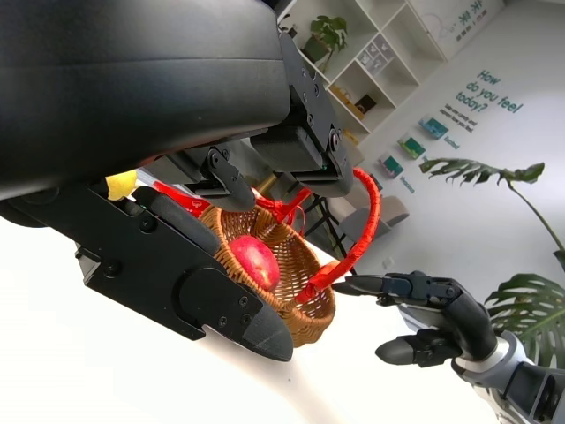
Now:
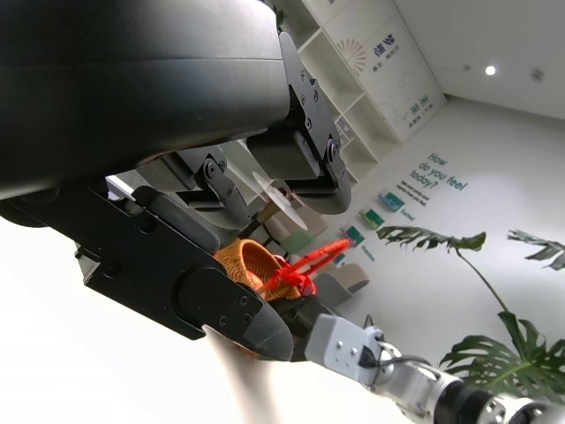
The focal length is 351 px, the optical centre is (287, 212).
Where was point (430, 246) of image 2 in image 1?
[480, 180]
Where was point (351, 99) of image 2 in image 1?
[391, 11]
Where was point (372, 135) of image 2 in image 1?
[413, 53]
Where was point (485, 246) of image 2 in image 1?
[541, 177]
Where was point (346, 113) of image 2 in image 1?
[384, 29]
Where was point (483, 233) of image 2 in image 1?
[541, 164]
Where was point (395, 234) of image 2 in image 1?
[439, 167]
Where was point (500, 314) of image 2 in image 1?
[555, 253]
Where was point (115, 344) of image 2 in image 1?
[172, 351]
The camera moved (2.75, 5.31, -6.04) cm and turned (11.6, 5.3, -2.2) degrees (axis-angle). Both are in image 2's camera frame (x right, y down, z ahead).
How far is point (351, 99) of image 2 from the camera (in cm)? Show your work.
Same point in image 1: (391, 11)
Lens distortion: small
With the camera's turn undone = (391, 11) rotated by (-11.6, -5.3, 2.2) degrees = (355, 103)
Disparity in x = 355 - 351 = 4 px, too small to triangulate
Depth by eye ~ 391.6 cm
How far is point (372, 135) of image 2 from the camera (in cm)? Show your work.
Same point in image 1: (413, 53)
Lens distortion: small
With the camera's turn undone = (413, 53) rotated by (-11.6, -5.3, 2.2) degrees = (375, 139)
Disparity in y = 139 - 135 = 4 px, too small to triangulate
Depth by eye ~ 422.7 cm
